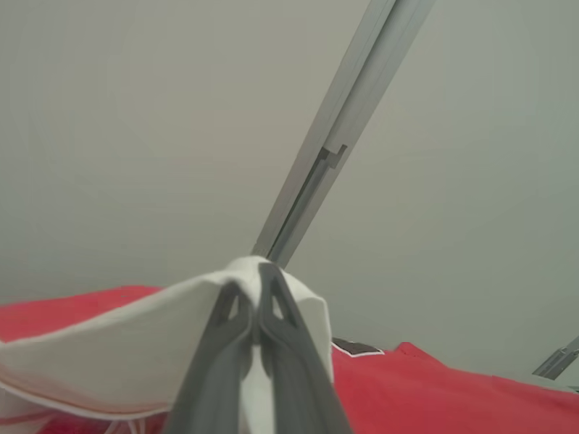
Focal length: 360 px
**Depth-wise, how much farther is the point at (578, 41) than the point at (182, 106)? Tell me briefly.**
12.6cm more distance.

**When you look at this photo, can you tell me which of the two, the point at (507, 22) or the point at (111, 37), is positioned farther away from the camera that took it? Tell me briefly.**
It's the point at (507, 22).

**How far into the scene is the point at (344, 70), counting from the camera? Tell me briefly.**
42.8cm or so.

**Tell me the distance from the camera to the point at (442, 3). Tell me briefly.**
43.0cm or so.

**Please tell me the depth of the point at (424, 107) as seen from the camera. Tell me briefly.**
It's about 48.6cm away.

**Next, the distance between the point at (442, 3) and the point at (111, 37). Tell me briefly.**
Straight line: 36.0cm.

